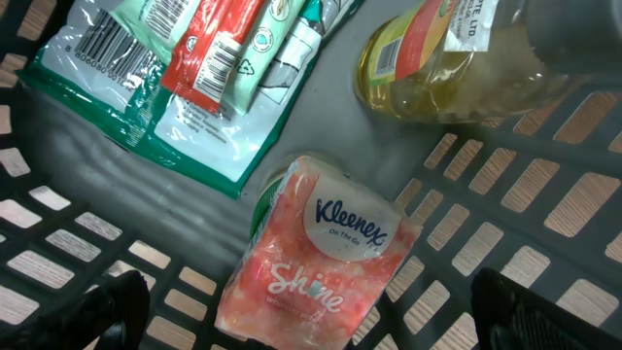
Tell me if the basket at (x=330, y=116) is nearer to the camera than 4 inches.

No.

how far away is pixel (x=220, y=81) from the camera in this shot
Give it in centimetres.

16.5 centimetres.

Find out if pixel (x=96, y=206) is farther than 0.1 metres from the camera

Yes.

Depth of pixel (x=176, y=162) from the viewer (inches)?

8.0 inches.

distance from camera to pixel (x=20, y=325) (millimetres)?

131 millimetres.

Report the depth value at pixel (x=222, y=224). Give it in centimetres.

23.0 centimetres.

